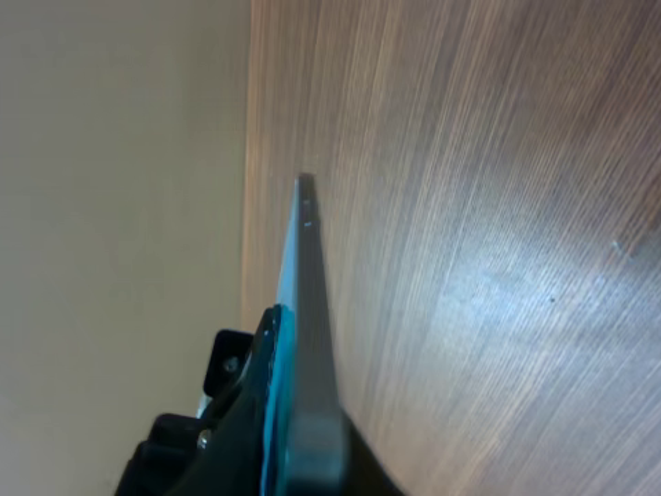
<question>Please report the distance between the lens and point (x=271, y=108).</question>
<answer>18.9 in.</answer>
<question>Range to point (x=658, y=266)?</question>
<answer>11.5 in.</answer>
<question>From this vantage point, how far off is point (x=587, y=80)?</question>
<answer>11.1 in.</answer>
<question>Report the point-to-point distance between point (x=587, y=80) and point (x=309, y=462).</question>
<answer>11.7 in.</answer>
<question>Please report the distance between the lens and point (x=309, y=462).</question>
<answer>2.6 in.</answer>
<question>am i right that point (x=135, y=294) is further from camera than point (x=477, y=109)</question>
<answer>Yes.</answer>
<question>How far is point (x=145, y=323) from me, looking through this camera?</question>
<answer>21.7 in.</answer>
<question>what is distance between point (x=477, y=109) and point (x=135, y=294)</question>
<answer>16.4 in.</answer>
